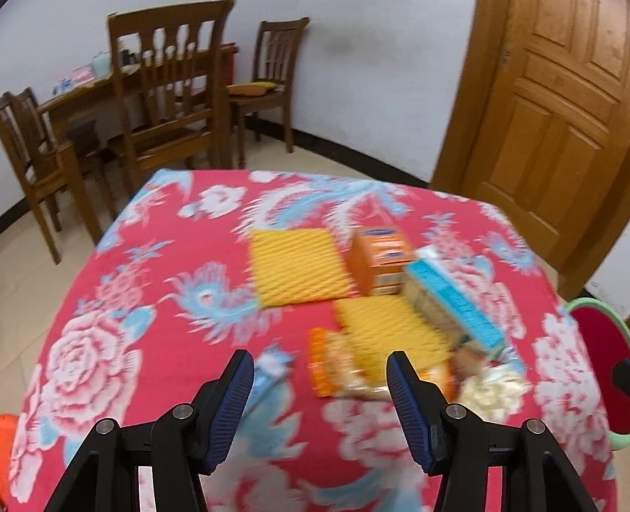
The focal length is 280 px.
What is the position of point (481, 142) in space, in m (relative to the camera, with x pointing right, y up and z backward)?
(0.890, 0.643, -1.259)

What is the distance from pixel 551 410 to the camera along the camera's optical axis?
155 mm

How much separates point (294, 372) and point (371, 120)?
1.52 meters

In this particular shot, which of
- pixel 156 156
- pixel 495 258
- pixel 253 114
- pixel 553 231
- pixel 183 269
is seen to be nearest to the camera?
pixel 183 269

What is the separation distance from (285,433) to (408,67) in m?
1.49

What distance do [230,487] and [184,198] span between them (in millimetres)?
324

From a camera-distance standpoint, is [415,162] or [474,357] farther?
[415,162]

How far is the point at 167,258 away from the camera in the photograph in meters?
0.26

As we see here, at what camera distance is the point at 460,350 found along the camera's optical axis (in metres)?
0.17

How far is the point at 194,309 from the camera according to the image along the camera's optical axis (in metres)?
0.22

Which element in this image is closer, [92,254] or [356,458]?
[356,458]

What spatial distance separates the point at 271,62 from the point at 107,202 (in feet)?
4.12

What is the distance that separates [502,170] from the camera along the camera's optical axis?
1241 millimetres

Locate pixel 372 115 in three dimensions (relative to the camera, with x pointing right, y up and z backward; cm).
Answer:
(30.7, 77.9, -139.6)

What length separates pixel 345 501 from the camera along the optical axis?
0.393ft

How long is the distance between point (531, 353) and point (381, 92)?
4.760 ft

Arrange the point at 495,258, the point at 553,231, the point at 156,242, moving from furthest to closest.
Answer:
the point at 553,231 > the point at 495,258 > the point at 156,242

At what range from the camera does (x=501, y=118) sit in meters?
1.11

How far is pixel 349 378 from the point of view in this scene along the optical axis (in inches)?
6.48

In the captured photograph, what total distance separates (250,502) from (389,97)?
1566 mm

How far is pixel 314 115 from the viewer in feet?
5.41

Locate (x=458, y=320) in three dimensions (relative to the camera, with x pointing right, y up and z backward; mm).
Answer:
(93, -40, -163)

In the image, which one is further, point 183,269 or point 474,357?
point 183,269
